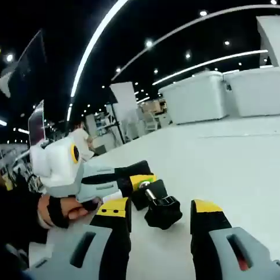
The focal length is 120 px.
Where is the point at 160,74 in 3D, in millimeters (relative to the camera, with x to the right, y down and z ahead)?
(764, -2742, 4566)

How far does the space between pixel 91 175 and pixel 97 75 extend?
4.489m

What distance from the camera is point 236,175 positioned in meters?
0.144

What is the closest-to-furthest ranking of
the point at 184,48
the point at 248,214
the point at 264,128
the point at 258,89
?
the point at 248,214 < the point at 264,128 < the point at 258,89 < the point at 184,48

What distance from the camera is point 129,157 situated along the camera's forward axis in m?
0.450

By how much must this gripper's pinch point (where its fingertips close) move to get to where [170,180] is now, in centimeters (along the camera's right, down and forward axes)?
(2.1, 2.0, 9.2)

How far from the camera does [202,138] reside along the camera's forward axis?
382 millimetres

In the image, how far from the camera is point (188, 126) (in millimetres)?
665

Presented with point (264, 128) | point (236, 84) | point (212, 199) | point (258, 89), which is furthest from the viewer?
point (236, 84)

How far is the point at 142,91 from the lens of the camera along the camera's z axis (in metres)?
4.979

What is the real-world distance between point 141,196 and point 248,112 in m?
0.640

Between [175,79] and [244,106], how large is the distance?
4839 mm

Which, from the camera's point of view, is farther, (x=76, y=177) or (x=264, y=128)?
(x=264, y=128)

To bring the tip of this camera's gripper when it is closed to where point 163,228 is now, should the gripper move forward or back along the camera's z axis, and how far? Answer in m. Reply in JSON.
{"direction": "back", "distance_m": 0.025}

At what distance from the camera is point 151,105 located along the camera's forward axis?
162.94 inches

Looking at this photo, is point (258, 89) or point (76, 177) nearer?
point (76, 177)

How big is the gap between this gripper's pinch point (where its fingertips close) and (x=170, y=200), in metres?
0.020

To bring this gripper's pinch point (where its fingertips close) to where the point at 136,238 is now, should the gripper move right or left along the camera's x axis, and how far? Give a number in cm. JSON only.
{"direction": "left", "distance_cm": 4.5}

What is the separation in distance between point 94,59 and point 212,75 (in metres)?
3.582

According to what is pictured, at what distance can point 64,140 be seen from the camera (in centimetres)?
15.6

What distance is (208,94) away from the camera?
56.0cm

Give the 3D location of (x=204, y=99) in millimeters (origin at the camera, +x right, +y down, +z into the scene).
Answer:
(353, -228, 595)

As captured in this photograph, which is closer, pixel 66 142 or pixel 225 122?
pixel 66 142

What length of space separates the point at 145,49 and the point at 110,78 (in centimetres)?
189.9

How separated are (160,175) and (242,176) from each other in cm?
16.2

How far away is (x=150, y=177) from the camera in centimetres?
19.3

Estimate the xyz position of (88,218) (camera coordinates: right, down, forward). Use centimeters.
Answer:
(-9.8, 13.4, 17.1)
